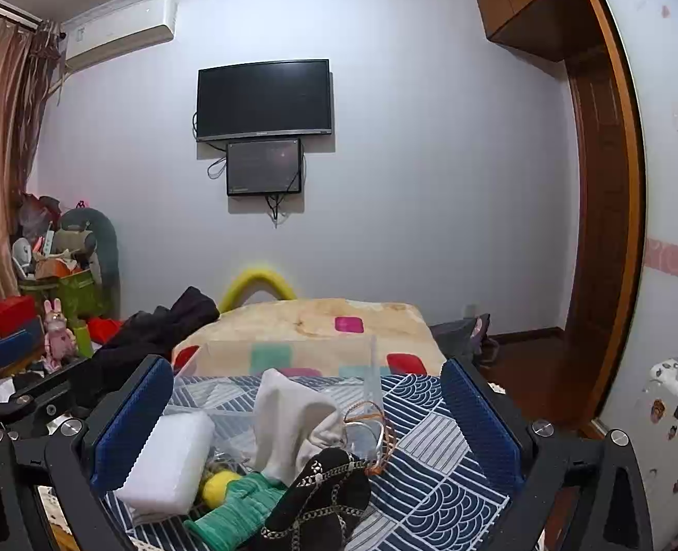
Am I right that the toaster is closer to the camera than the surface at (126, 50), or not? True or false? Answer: not in view
